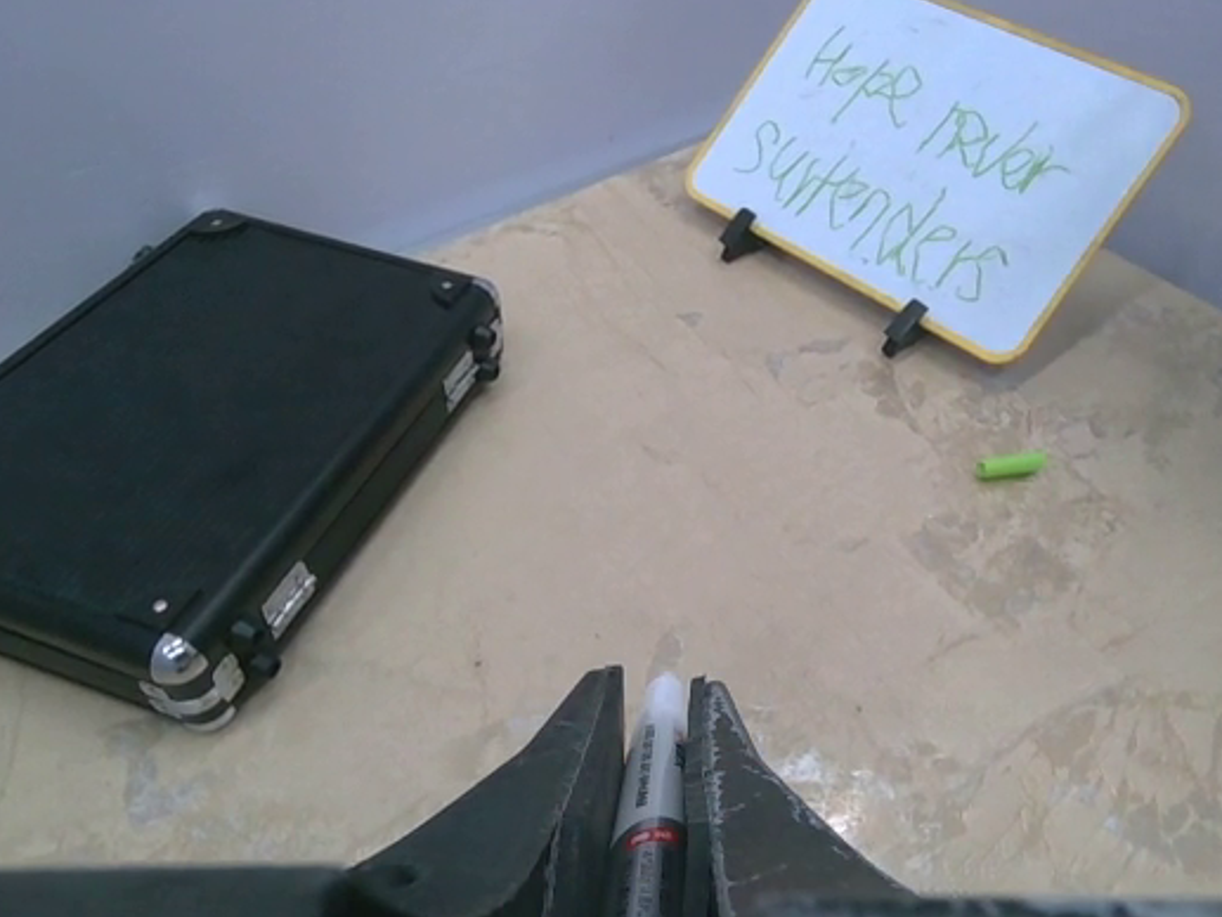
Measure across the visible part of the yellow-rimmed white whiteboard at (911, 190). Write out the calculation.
True size: about 21.3 cm
Edges: (857, 290), (1005, 23)
Apparent size = sqrt((1005 - 857)^2 + (290 - 23)^2) = 305 px
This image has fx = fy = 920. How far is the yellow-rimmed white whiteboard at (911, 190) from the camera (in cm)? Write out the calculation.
Depth = focal length * true size / apparent size = 920 * 21.3 / 305 = 64.2 cm
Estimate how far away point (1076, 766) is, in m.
0.446
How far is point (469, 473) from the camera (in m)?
0.533
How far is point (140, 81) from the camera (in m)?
0.511
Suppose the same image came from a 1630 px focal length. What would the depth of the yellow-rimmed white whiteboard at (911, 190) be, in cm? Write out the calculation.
Depth = focal length * true size / apparent size = 1630 * 21.3 / 305 = 113.8 cm
